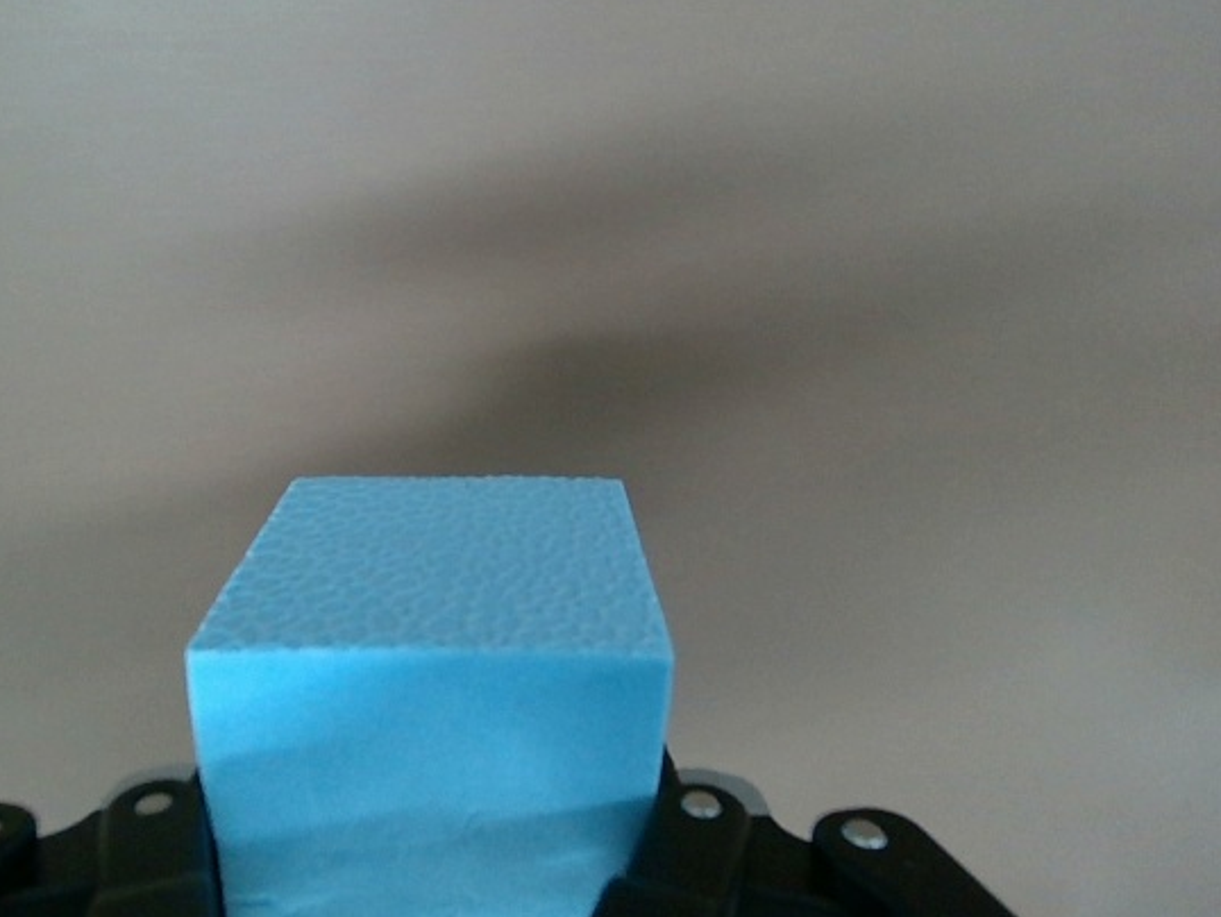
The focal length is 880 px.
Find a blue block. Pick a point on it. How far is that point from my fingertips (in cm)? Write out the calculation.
Where the fingertips would meet: at (451, 719), depth ≈ 16.4 cm
Blue block: at (432, 659), depth ≈ 11.1 cm
Forward = object depth - fingertip depth = 11.1 - 16.4 = -5.3 cm
Right of the fingertips ≈ 0.1 cm
Down from the fingertips ≈ -2.8 cm
Distance = √(forward² + right² + down²) = √((-5.3)² + 0.1² + (-2.8)²) = 6.0 cm
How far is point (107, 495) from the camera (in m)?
0.314
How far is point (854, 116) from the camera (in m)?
0.297
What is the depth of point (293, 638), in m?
0.112
